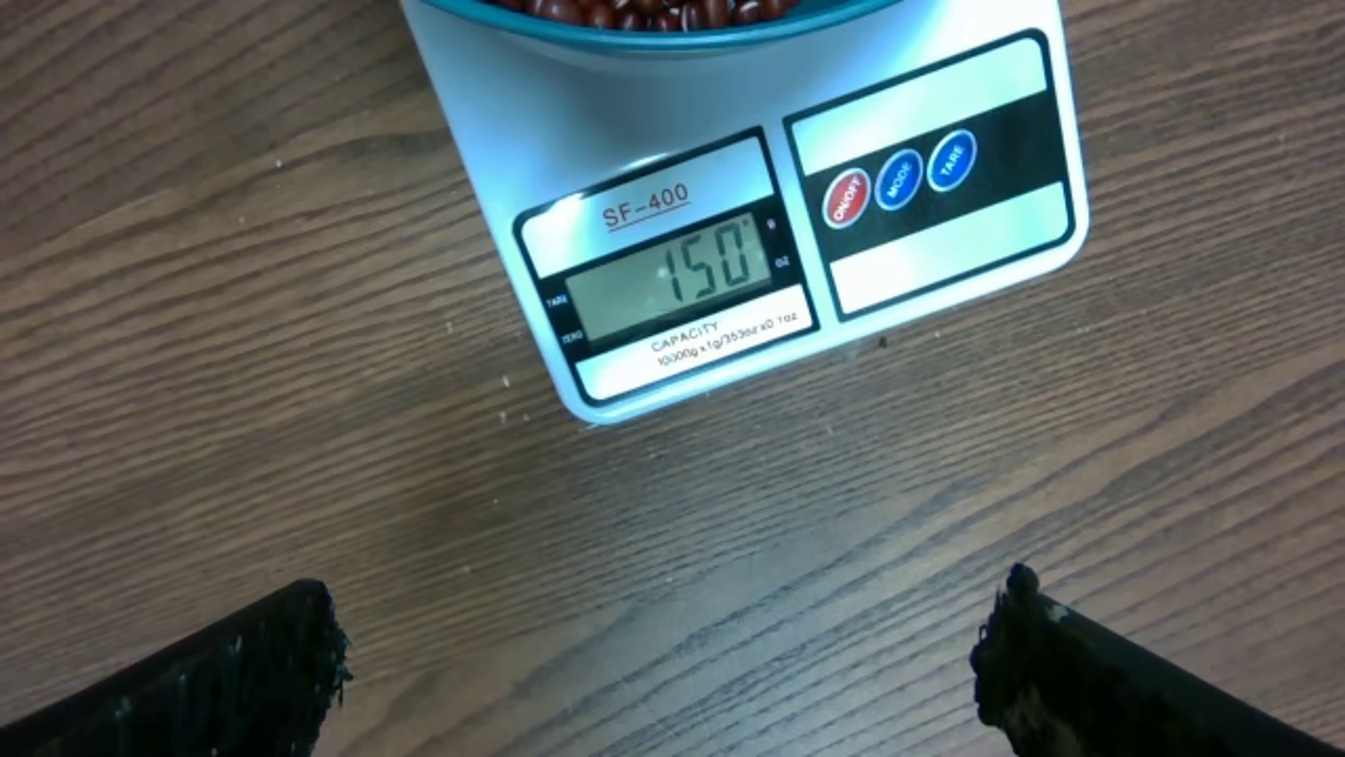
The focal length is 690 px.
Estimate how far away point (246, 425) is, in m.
0.205
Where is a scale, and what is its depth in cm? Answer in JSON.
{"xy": [753, 200], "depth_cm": 17.7}
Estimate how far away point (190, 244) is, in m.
0.195
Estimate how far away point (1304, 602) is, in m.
0.223
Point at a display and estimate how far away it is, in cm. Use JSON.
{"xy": [702, 266], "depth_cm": 18.1}
